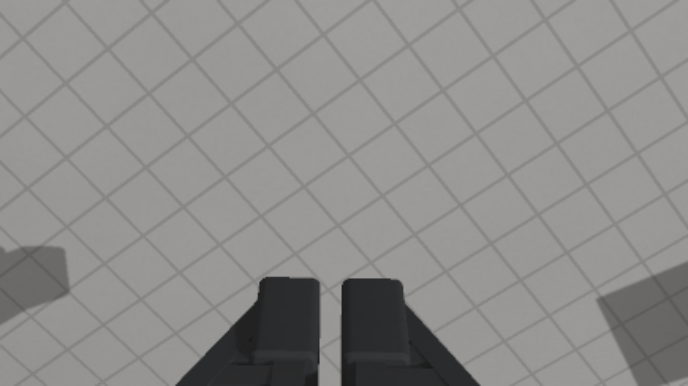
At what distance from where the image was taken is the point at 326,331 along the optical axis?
6.57 inches

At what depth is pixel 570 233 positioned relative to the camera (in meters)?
0.16

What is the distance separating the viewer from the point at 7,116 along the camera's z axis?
0.15 metres

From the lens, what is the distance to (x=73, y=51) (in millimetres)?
144

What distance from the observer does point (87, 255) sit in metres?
0.16

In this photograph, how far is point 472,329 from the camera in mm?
167

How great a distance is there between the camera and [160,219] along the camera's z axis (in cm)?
15.7

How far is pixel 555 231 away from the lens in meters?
0.16

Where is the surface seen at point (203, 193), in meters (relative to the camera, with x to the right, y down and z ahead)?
(-0.022, 0.000, 0.155)

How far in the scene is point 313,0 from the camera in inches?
5.53

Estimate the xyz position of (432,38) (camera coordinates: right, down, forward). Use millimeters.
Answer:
(13, -22, 143)

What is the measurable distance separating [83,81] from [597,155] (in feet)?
0.26

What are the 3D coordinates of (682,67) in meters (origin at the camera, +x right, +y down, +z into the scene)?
(0.049, -0.018, 0.145)
